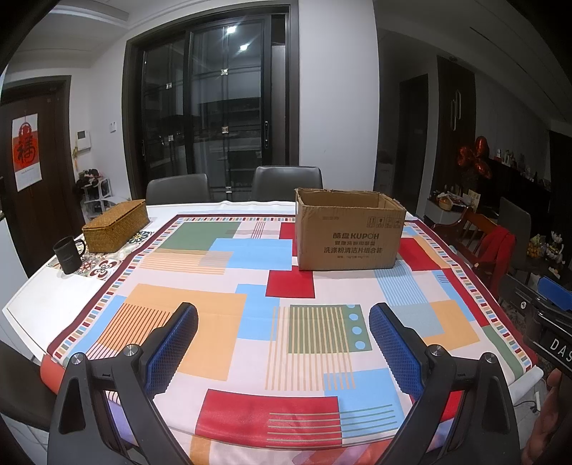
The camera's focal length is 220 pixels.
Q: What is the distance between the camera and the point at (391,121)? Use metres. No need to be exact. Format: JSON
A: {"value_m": 3.1}
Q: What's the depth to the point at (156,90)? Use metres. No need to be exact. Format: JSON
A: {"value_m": 1.4}
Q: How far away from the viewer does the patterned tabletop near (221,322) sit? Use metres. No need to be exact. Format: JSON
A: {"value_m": 0.4}
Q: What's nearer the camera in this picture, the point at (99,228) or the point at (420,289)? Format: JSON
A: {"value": "point at (420,289)"}
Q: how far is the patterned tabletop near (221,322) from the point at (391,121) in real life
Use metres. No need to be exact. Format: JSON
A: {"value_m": 4.1}
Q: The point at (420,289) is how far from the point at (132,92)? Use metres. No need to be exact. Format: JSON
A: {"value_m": 2.4}
